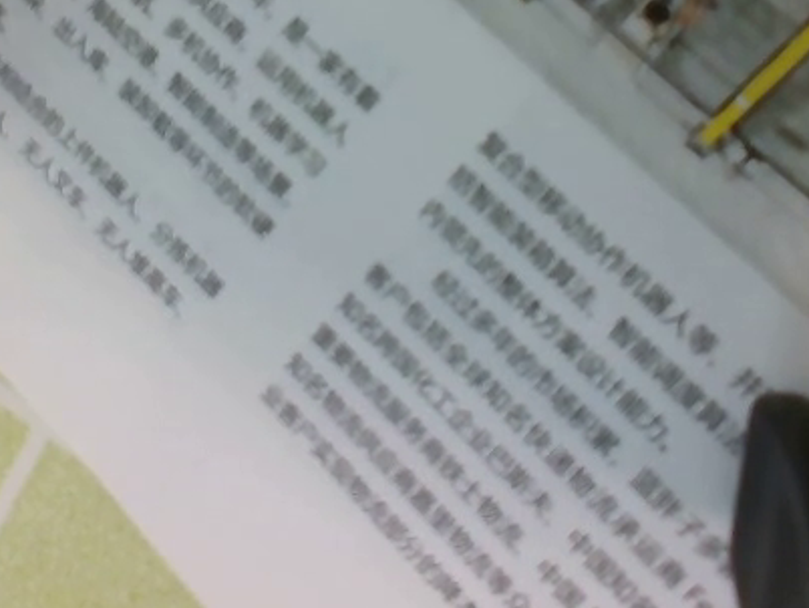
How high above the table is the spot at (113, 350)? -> It's 0.0 cm up.
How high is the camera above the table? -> It's 13.6 cm up.
